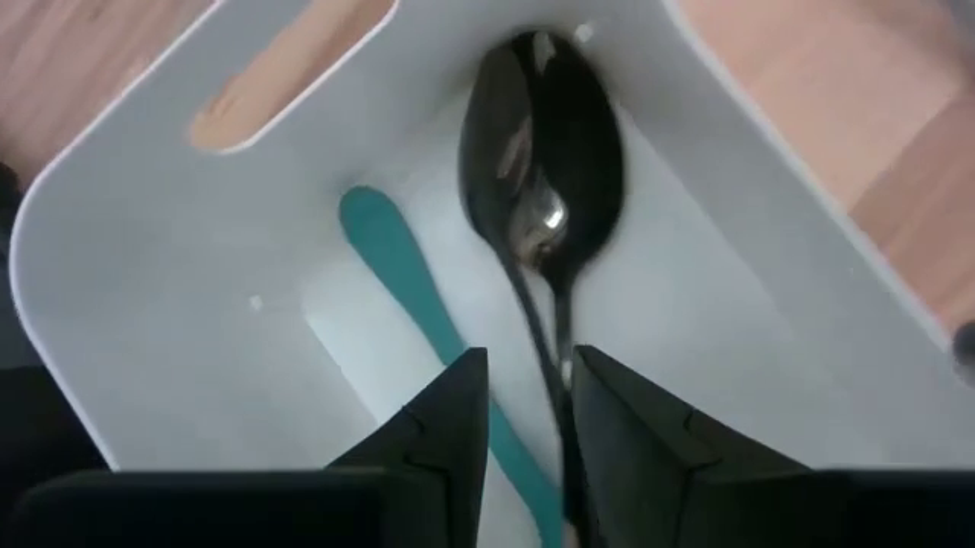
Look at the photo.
Calculate the end-effector-frame translation, excluding approach, that aligns the gripper with the teal spoon.
1: 1.9 inches to the left, 0.7 inches up 2: 1.9 inches to the right, 0.7 inches up
1
How far forward along the gripper's pointing direction does the teal spoon sit relative to the gripper's fingertips?
1: 5.0 inches 2: 7.1 inches 3: 2.5 inches 4: 3.5 inches
3
